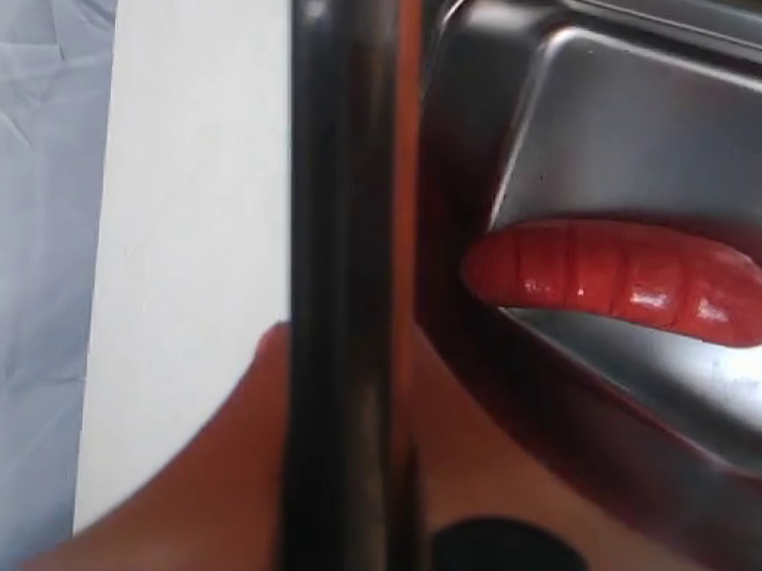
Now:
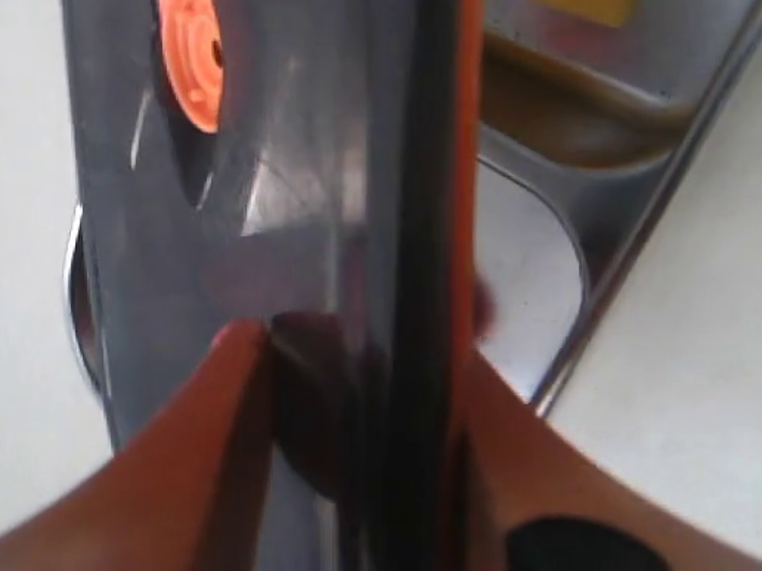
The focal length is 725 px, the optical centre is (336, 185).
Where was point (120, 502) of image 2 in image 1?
on the gripper
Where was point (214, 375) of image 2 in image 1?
on the gripper
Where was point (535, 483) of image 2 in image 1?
on the gripper
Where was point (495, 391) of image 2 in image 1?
on the gripper
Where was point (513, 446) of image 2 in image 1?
on the gripper
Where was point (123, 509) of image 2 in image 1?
on the gripper
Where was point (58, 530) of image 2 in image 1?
on the gripper
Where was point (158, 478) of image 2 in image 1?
on the gripper
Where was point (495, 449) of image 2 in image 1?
on the gripper
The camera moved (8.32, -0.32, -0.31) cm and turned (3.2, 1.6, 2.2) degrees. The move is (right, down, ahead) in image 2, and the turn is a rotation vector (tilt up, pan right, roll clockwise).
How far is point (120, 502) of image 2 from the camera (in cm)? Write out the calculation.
Match in image 1: it moves with the camera, so can't triangulate
Depth by eye ≈ 6.9 cm
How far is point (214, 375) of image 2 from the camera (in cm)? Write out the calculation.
Match in image 1: it moves with the camera, so can't triangulate
Depth by eye ≈ 9.6 cm
